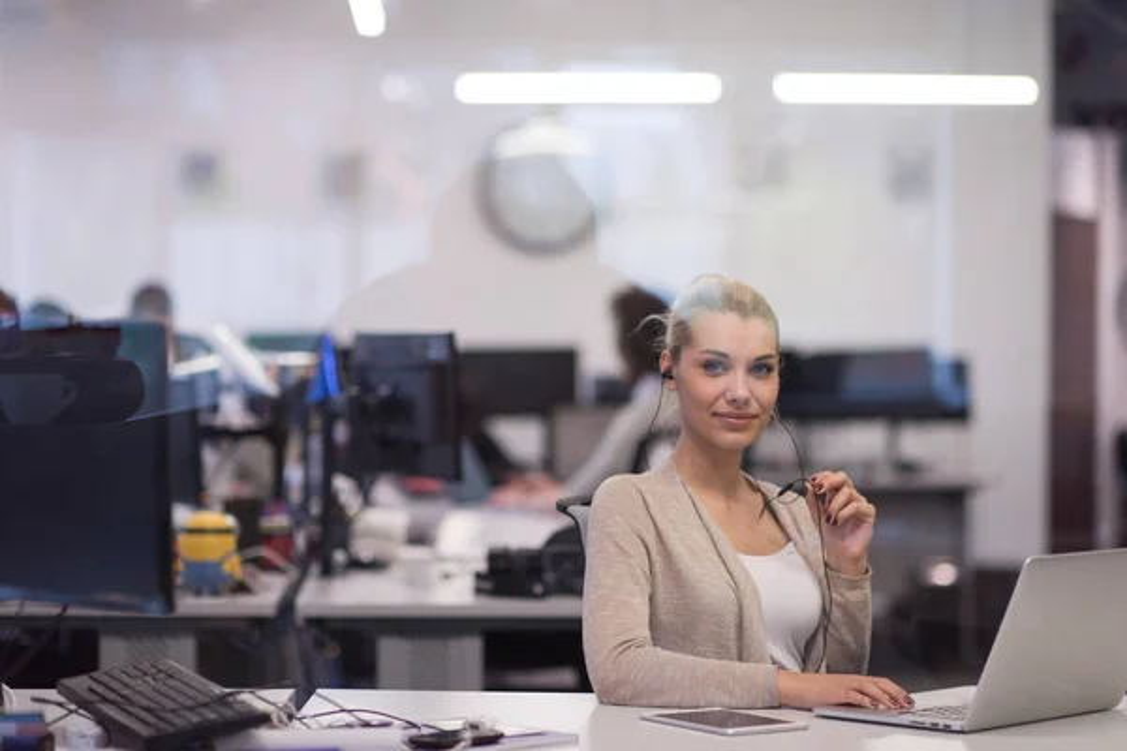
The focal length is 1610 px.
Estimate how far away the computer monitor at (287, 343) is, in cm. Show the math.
Endpoints: (246, 341), (320, 342)
Physical size: about 31.5 cm
Apparent size = sqrt((320 - 246)^2 + (342 - 341)^2) = 74 px
Distance from the camera = focal length * physical size / apparent size = 1610 * 31.5 / 74 = 685.3 cm
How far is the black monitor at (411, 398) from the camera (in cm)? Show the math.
Endpoints: (405, 334), (405, 475)
Physical size: about 35.7 cm
Apparent size = 475 - 334 = 141 px
Distance from the camera = focal length * physical size / apparent size = 1610 * 35.7 / 141 = 407.6 cm
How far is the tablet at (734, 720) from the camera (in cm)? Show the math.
Endpoints: (654, 722), (804, 722)
Physical size: about 19.5 cm
Apparent size = 804 - 654 = 150 px
Distance from the camera = focal length * physical size / apparent size = 1610 * 19.5 / 150 = 209.3 cm
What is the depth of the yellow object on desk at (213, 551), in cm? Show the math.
Endpoints: (208, 509), (208, 594)
Physical size: about 19.2 cm
Apparent size = 594 - 509 = 85 px
Distance from the camera = focal length * physical size / apparent size = 1610 * 19.2 / 85 = 363.7 cm
